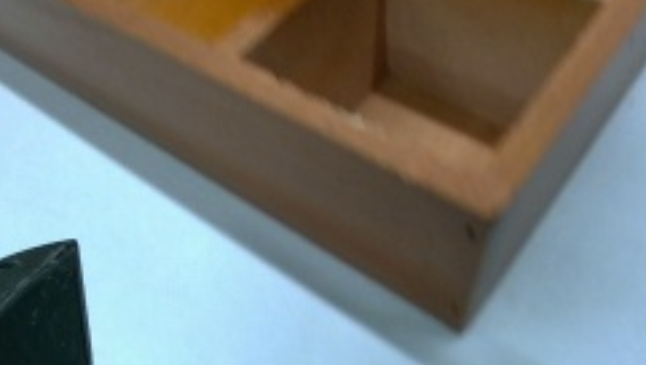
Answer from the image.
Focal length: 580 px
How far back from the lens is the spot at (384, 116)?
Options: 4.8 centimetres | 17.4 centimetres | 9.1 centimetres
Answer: 17.4 centimetres
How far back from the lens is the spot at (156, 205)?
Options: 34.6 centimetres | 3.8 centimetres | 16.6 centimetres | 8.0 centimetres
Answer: 16.6 centimetres
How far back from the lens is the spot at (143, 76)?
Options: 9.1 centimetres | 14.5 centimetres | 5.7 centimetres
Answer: 14.5 centimetres
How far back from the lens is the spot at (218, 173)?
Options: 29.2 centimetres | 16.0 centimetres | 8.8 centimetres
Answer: 16.0 centimetres
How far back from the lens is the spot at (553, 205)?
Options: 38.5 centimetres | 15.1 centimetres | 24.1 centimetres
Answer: 15.1 centimetres
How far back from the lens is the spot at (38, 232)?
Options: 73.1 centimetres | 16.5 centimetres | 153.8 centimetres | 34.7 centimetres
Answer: 16.5 centimetres
